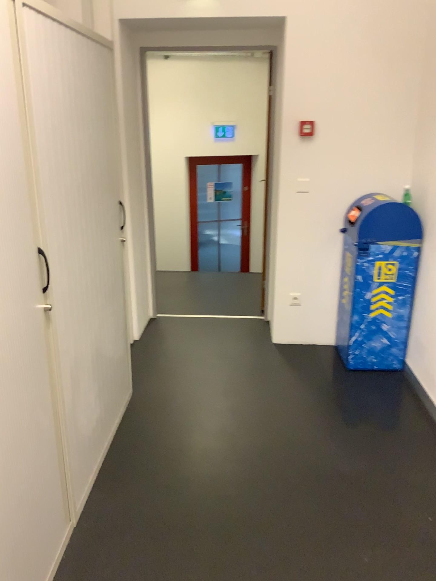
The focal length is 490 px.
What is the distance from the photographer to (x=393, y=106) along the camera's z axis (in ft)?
9.80

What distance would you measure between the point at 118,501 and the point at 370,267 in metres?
1.90

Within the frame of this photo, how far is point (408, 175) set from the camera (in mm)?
3080

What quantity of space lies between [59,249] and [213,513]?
1.23 m

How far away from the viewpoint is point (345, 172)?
3135 mm

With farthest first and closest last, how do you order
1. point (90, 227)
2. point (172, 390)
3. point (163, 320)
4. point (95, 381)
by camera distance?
point (163, 320) → point (172, 390) → point (95, 381) → point (90, 227)

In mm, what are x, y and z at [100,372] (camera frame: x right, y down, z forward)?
(-539, 405, 2234)

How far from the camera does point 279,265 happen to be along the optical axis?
11.0 ft

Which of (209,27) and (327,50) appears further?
(209,27)

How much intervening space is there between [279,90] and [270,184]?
0.69m

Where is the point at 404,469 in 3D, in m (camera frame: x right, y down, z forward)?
(0.87, 0.86, 2.25)

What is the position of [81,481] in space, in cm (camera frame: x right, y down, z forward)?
(-56, 82, 202)

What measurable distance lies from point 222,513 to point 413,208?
83.4 inches

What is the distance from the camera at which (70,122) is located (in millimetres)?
1756

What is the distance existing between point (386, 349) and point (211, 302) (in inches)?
65.7

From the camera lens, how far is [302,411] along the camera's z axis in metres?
2.71

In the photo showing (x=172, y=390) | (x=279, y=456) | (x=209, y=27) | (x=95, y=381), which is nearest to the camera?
(x=95, y=381)

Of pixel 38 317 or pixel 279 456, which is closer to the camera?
pixel 38 317

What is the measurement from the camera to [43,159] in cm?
152

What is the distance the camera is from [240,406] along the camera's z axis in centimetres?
275

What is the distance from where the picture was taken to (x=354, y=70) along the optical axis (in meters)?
2.94

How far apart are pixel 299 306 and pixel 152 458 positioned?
1.58 meters

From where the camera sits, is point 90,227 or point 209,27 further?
point 209,27
